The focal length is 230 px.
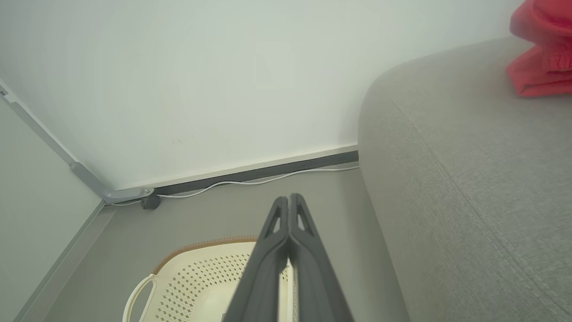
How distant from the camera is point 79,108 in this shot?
2.285 ft

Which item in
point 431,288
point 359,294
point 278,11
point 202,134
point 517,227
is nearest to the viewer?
point 517,227

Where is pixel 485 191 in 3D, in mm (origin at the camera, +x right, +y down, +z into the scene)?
(180, 27, 200)

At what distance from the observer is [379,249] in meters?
0.539

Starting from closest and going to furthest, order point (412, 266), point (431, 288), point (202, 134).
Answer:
point (431, 288) → point (412, 266) → point (202, 134)

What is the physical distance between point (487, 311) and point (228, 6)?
66.9 centimetres

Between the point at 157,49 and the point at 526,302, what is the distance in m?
0.778

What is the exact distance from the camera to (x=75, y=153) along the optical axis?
803 millimetres

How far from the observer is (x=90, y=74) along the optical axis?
63.5 centimetres

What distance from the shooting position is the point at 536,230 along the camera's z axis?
0.519 ft

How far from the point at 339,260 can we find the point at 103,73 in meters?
0.804

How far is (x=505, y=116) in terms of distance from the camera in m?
0.242

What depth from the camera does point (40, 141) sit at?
0.702 meters

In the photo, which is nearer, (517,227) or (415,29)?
(517,227)

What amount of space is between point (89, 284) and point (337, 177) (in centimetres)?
86.7

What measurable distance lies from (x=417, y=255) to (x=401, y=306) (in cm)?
25.0

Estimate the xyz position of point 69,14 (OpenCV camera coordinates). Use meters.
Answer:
(-0.524, -0.354, 0.542)

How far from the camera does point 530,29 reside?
0.616ft

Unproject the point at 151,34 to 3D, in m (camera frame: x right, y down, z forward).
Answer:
(-0.334, -0.314, 0.576)

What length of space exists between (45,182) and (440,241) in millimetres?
1039

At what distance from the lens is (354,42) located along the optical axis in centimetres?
58.8

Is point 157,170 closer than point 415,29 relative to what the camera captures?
No

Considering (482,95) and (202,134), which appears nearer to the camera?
(482,95)
